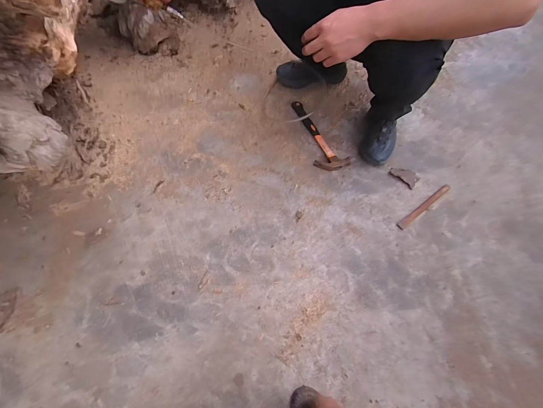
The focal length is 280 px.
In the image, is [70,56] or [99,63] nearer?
[70,56]

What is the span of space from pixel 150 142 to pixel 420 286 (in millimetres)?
973

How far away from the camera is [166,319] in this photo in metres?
0.707

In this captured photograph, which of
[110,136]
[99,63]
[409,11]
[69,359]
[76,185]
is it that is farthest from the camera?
[99,63]

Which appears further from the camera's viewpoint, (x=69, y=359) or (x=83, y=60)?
(x=83, y=60)

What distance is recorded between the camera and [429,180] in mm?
979

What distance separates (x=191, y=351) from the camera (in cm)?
67.9

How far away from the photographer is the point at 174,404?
0.623 metres

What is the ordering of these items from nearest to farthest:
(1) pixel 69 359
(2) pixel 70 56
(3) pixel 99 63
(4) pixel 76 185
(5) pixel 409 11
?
(5) pixel 409 11, (1) pixel 69 359, (2) pixel 70 56, (4) pixel 76 185, (3) pixel 99 63

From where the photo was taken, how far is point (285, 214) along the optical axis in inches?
33.71

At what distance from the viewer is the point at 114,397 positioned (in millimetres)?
627

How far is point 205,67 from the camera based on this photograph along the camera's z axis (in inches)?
44.52

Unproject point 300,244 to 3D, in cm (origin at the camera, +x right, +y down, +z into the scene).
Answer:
(8.5, 12.1, 81.7)

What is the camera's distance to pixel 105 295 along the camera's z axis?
0.724 meters

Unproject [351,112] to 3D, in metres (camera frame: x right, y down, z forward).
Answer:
(0.308, -0.356, 1.069)

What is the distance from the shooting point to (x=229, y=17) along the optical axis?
4.260ft

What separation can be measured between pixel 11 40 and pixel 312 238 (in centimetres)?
81.1

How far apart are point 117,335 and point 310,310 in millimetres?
491

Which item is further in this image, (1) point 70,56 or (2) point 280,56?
(2) point 280,56

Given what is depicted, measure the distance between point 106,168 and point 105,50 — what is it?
0.607m

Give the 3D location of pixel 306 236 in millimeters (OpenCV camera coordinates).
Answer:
(106, 99, 835)

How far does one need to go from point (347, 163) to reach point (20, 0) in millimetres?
834

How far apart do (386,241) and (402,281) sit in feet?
0.389
